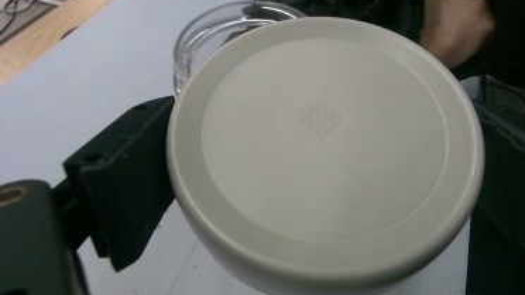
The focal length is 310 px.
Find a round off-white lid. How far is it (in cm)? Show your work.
Location: (325, 148)
Opposite edges: (198, 234), (452, 75)
Size in pixels = √((452 - 198)² + (234 - 75)²) = 300 px
Real size ≈ 7.7 cm
Depth = focal length × real size / size in pixels = 310 × 7.7 / 300 = 8.0 cm
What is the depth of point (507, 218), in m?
0.077
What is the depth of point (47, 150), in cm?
29.3
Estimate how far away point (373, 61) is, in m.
0.088
